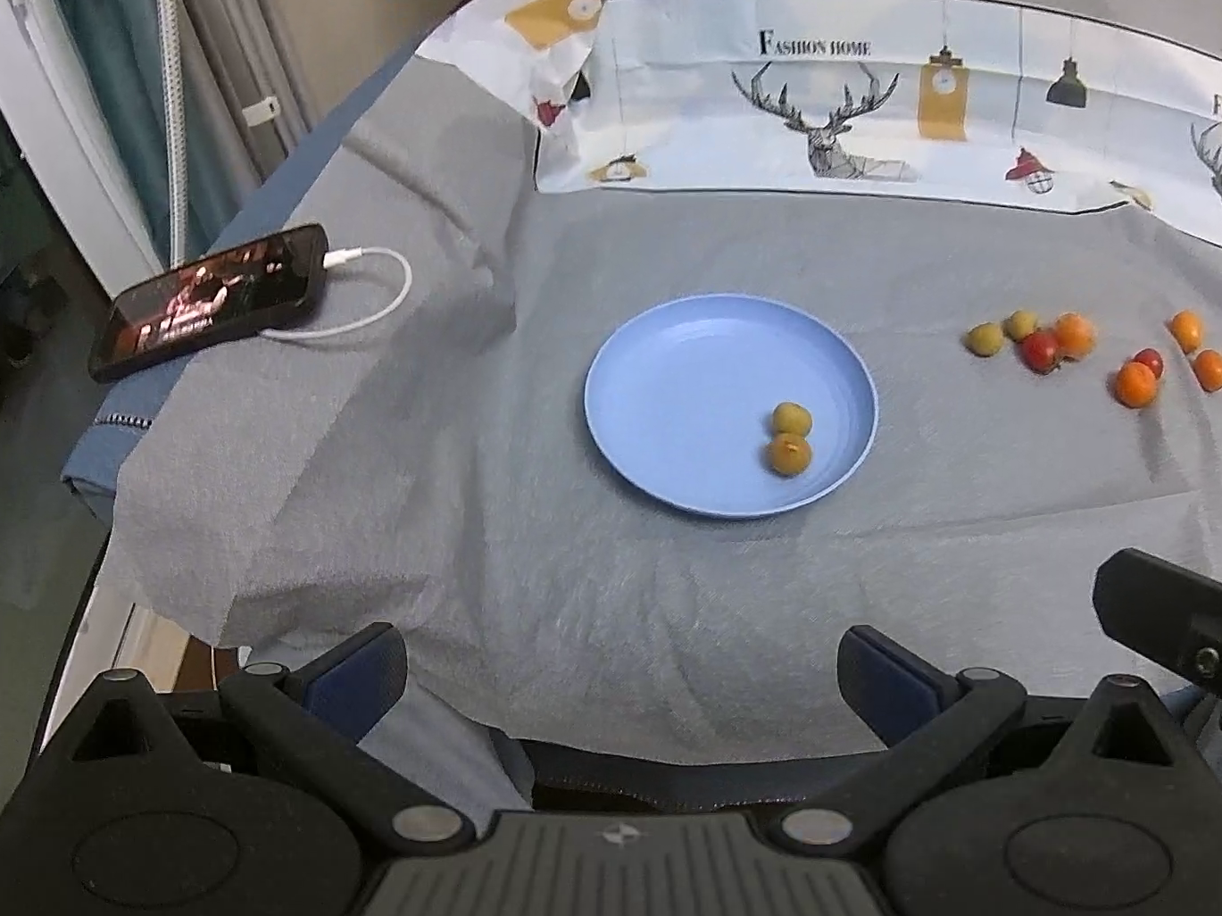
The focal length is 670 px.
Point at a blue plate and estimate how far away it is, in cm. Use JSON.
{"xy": [673, 392], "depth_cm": 45.4}
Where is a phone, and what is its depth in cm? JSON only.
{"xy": [209, 300], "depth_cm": 30.9}
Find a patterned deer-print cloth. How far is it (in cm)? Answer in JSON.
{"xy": [869, 106], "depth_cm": 63.6}
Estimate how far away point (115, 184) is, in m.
0.706
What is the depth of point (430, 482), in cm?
36.6
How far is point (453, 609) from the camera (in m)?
0.331
